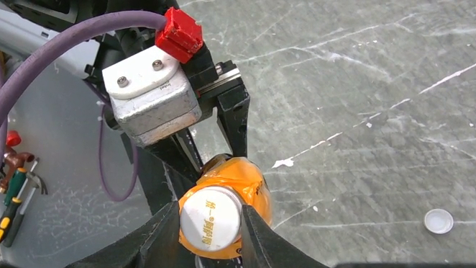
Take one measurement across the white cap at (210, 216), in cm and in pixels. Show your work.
Physical size ≈ 3.1 cm
Edge pixels: (208, 251), (213, 185)
Size in the image = √((213 - 208)² + (251 - 185)²) = 66 px
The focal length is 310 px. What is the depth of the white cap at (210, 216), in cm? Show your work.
Distance = focal length · physical size / size in the image = 310 · 3.1 / 66 = 14.6 cm
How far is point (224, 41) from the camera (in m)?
0.552
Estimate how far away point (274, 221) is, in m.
0.477
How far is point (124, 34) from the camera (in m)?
0.235
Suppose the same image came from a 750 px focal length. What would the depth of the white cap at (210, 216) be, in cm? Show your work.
Distance = focal length · physical size / size in the image = 750 · 3.1 / 66 = 35.2 cm
